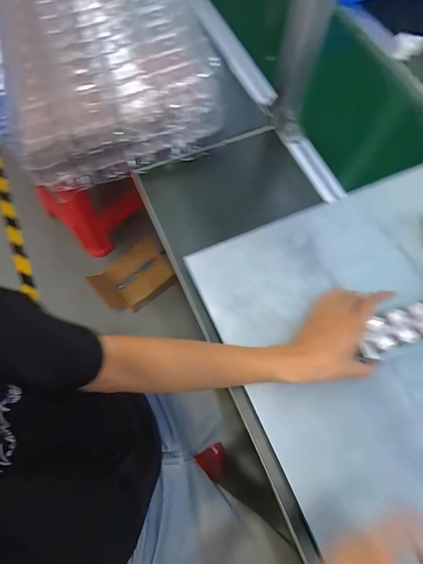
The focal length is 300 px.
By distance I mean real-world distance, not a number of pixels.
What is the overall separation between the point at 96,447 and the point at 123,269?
806mm

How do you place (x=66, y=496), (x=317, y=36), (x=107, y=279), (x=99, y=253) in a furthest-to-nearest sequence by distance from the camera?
(x=99, y=253) → (x=107, y=279) → (x=317, y=36) → (x=66, y=496)

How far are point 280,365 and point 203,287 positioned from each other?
6.29 inches

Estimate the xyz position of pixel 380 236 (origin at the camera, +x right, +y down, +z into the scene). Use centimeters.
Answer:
(27.0, -7.1, 48.1)

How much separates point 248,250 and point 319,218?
0.431 ft

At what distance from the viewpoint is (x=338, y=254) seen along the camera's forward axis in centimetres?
48.1

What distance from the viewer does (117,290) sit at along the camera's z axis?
3.855 feet

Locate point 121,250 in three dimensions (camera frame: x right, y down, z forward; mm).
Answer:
(-407, -141, 1390)

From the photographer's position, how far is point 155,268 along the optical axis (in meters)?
1.20

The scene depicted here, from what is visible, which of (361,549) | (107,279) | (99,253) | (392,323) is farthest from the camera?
(99,253)

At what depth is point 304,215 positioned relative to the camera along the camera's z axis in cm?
50.4

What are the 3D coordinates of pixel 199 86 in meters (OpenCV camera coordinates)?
(-0.018, -0.308, 0.501)

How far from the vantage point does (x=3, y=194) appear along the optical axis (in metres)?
1.52

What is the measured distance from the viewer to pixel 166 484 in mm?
484

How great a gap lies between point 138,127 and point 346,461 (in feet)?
1.92

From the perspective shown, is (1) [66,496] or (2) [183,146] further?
(2) [183,146]

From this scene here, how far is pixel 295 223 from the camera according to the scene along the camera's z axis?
0.50 m

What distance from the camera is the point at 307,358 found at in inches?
14.10

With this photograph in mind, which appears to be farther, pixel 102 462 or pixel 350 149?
pixel 350 149

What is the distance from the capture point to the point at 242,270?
0.46 m

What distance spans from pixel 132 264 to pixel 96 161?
68.0cm

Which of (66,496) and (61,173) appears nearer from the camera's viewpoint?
(66,496)

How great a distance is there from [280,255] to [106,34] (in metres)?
0.55
